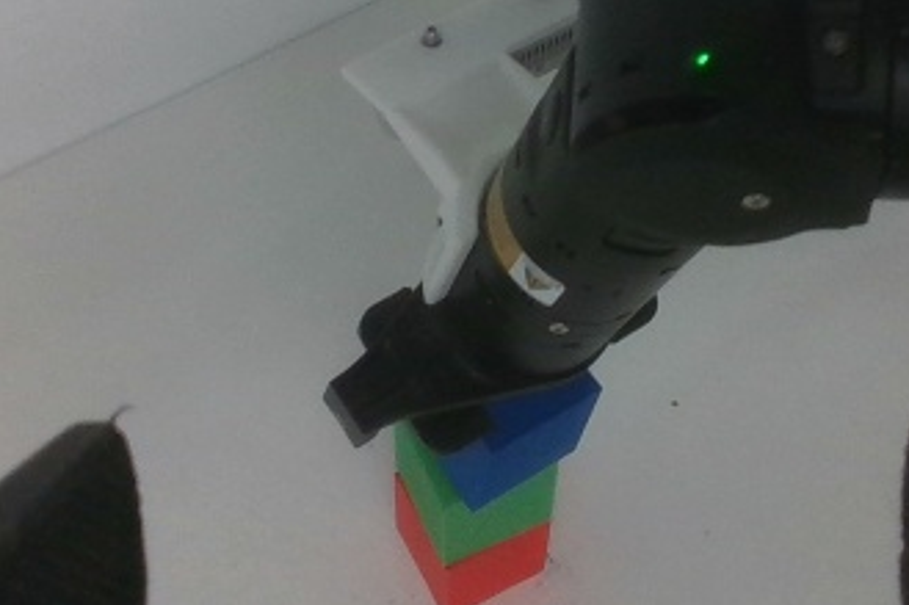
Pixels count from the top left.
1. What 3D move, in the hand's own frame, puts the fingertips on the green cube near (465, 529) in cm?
1.0 to the left, 23.8 down, 30.8 forward
